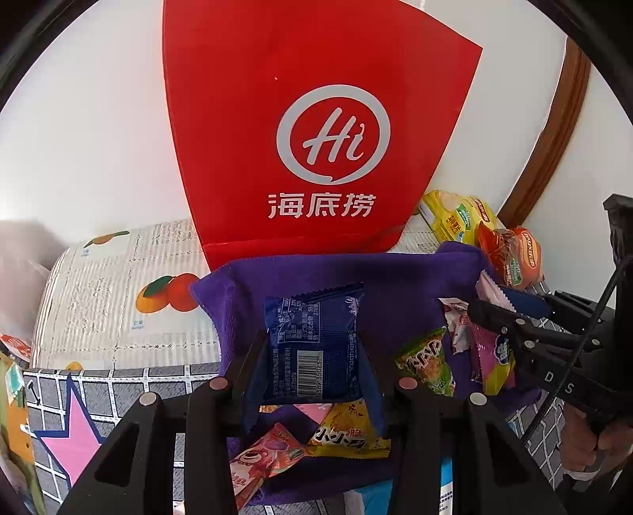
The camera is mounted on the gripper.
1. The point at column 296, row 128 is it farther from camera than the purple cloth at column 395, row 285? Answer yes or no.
No.
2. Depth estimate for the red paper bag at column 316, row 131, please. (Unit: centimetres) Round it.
Around 14 centimeters.
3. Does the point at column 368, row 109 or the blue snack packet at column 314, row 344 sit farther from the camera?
The point at column 368, row 109.
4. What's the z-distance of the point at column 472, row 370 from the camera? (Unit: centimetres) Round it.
Around 21 centimeters.
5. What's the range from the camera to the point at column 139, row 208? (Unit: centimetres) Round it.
Around 26 centimeters.
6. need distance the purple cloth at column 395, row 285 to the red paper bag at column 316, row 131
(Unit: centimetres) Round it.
Around 18 centimeters.
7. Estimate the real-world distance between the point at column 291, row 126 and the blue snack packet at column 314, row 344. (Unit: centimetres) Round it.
Around 13 centimeters.
